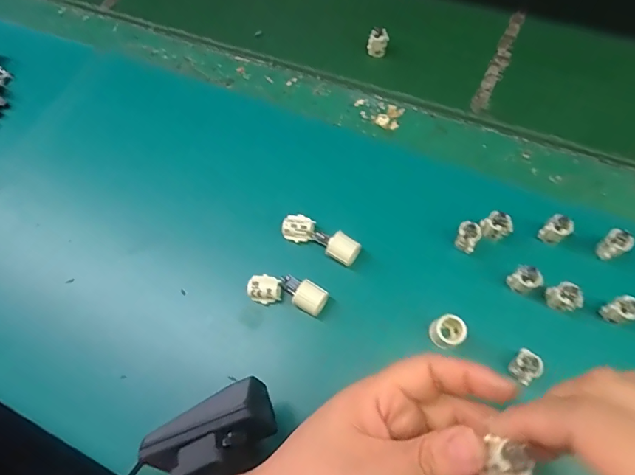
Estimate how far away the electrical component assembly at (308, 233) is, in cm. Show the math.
Edges: (282, 221), (358, 255)
True size ≈ 6.1 cm
Size in pixels = √((358 − 282)² + (255 − 221)²) = 83 px
Focal length ≈ 450 px
Distance from the camera = focal length × true size / size in pixels = 450 × 6.1 / 83 = 33.1 cm
